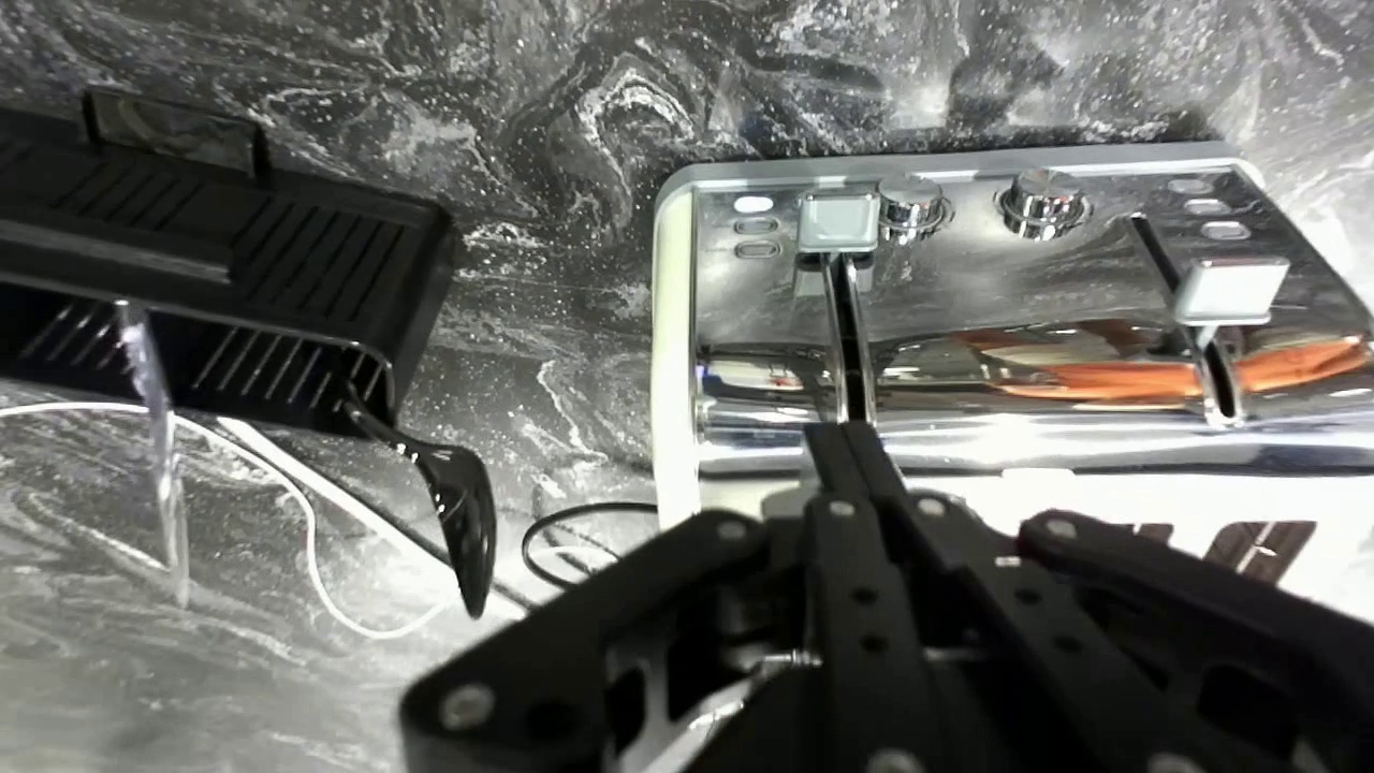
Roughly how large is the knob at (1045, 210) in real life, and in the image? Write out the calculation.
Actual span ≈ 3.0 cm
Edge pixels: (1035, 169), (1052, 238)
Span in pixels = √((1052 − 1035)² + (238 − 169)²) = 71 px
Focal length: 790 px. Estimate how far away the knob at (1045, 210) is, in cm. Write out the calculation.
Depth = focal length × actual span / span in pixels = 790 × 3.0 / 71 = 33.4 cm
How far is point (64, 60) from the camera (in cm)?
34.7
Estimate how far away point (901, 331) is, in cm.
29.1
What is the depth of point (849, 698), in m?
0.078
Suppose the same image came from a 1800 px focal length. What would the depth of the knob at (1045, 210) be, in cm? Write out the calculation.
Depth = focal length × actual span / span in pixels = 1800 × 3.0 / 71 = 76.1 cm
